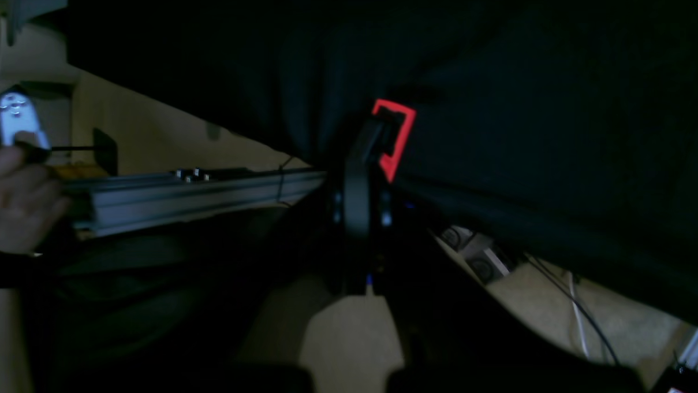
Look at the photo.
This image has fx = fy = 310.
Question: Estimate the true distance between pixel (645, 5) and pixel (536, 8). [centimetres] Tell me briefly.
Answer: My estimate is 4.3 centimetres.

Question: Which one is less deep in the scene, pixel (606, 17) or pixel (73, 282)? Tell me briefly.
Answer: Pixel (606, 17), by the look of it.

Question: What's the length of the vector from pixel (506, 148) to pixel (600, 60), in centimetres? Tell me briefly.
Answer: It comes to 5.5 centimetres.

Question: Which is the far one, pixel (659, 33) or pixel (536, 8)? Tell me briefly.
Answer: The more distant is pixel (536, 8).

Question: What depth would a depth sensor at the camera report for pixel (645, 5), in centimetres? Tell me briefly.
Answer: Approximately 12.9 centimetres.

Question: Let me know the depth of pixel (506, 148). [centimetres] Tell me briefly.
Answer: It's about 16.9 centimetres away.

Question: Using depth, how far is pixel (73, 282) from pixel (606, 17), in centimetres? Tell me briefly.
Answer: Estimated: 53.6 centimetres.

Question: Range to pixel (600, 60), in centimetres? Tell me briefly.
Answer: 14.0 centimetres.

